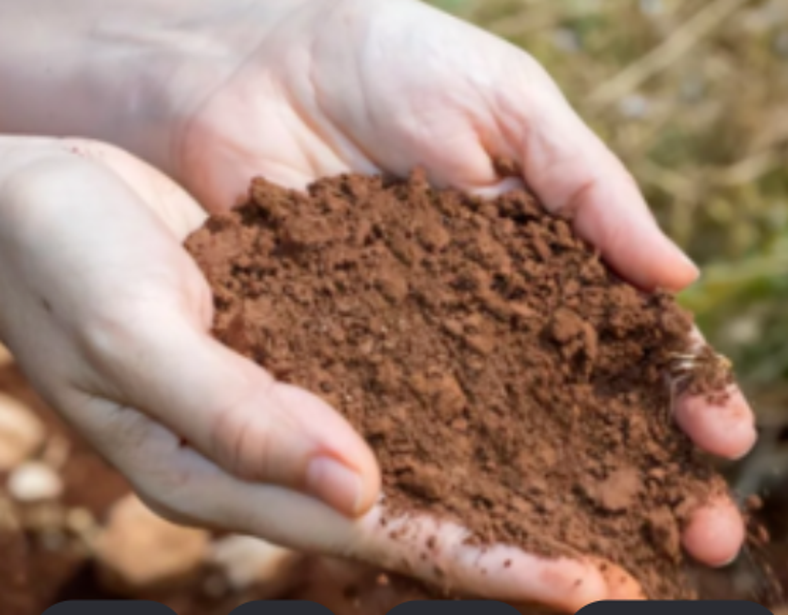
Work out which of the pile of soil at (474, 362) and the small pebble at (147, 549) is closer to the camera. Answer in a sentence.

Between the small pebble at (147, 549) and the pile of soil at (474, 362), the nearer to the camera turns out to be the pile of soil.

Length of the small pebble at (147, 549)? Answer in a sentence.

The object referred to as the small pebble at (147, 549) is roughly 3.5 cm long.

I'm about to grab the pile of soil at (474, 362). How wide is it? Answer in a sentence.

The estimated width of the pile of soil at (474, 362) is 8.1 cm.

